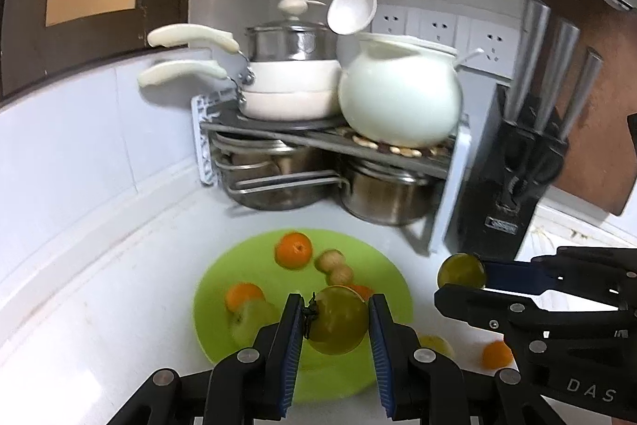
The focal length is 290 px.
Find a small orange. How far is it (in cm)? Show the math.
Pixel: (293, 252)
Edges: (274, 250), (312, 250)
Size in the image = 312 − 274 = 38 px
Physical size ≈ 4.2 cm
Depth = focal length × physical size / size in the image = 290 × 4.2 / 38 = 32.1 cm
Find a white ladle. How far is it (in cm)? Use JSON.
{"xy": [353, 8], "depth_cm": 31.8}
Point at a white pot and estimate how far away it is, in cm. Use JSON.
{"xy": [399, 92], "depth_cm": 27.1}
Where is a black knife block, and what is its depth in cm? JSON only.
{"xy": [498, 204], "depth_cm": 31.4}
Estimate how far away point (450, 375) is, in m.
0.067
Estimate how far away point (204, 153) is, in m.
0.440
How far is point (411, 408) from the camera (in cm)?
6.5
